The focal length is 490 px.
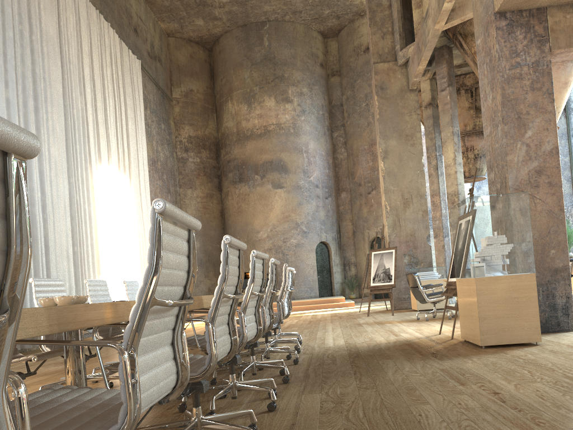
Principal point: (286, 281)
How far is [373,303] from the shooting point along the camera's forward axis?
60.7ft

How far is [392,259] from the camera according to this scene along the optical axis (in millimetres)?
11147

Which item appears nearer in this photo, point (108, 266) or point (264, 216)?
point (108, 266)

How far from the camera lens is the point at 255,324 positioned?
3.46 m

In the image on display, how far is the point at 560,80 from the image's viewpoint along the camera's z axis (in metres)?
9.76

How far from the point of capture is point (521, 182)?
5834 mm

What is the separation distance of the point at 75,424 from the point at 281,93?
20000 mm

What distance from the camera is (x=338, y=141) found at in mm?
21371

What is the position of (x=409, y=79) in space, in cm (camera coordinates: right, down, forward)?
(317, -521, 1270)

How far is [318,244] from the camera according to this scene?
2021 centimetres

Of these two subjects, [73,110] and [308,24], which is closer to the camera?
[73,110]

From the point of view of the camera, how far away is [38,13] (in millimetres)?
10378

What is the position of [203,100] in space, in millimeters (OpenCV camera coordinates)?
(-3540, -7760, 21091)

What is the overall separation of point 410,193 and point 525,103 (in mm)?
6960

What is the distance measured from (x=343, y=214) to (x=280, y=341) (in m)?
16.0

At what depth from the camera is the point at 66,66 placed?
11.3 m

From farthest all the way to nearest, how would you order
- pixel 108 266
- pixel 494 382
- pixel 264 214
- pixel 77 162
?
pixel 264 214, pixel 108 266, pixel 77 162, pixel 494 382

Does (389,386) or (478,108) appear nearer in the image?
(389,386)

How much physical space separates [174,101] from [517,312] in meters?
18.5

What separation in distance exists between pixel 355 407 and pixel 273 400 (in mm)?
510

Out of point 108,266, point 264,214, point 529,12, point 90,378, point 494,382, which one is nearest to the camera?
point 494,382

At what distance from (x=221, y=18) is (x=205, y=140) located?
471cm

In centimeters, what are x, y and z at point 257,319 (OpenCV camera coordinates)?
(-21, 27, 350)
